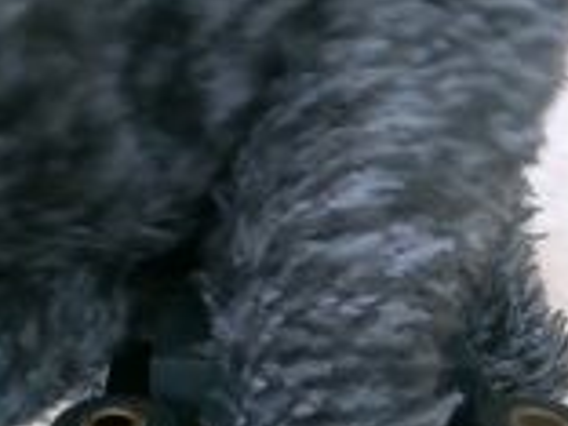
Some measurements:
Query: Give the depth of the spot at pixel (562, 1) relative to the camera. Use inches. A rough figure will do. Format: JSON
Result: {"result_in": 3}
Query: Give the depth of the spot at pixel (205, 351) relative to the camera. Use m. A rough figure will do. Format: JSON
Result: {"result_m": 0.08}
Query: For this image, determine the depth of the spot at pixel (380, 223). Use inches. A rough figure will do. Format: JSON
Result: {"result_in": 3}
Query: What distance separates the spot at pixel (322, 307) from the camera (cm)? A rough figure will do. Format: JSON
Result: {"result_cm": 7}
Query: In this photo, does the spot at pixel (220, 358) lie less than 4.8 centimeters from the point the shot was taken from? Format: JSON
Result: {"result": false}
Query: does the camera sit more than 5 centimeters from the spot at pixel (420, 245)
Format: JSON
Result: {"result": true}
